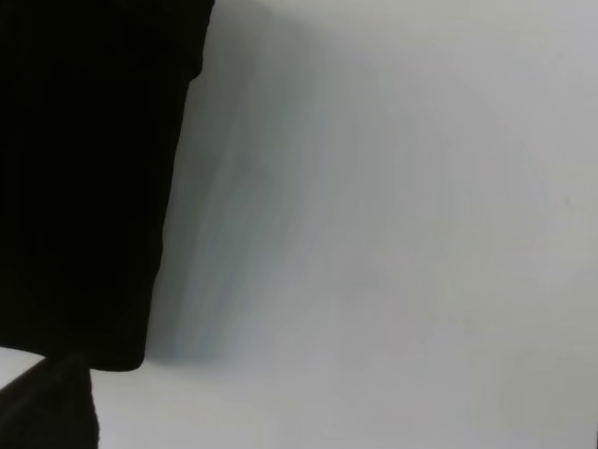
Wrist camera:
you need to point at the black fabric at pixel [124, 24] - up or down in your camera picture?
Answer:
up
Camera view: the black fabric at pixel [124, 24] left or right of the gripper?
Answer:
left
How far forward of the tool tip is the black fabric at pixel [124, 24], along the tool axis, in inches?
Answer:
4.9 inches
